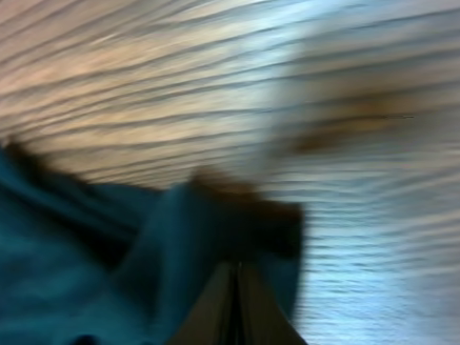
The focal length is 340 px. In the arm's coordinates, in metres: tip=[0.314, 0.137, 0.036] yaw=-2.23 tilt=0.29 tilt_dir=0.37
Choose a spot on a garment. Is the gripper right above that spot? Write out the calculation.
Garment: at (80, 261)
Going straight down, the gripper lands at: (263, 210)
Offset right in the picture ≈ -0.074 m
Offset up in the picture ≈ -0.024 m
Picture right, in the arm's axes = (cos(yaw), sin(yaw)) = (cos(-2.23), sin(-2.23)) = (-0.612, -0.790)
Picture up, in the arm's axes = (-sin(yaw), cos(yaw)) = (0.790, -0.612)
Move = offset right · picture right + offset up · picture up = -0.074 · (-0.612, -0.790) + (-0.024) · (0.790, -0.612) = (0.026, 0.073) m
Target = tip + move = (0.314, 0.137) + (0.026, 0.073) = (0.340, 0.210) m
Distance to move = √(0.026² + 0.073²) = 0.077 m
Lined up (within 0.02 m)? 0.077 ≥ 0.02, so no
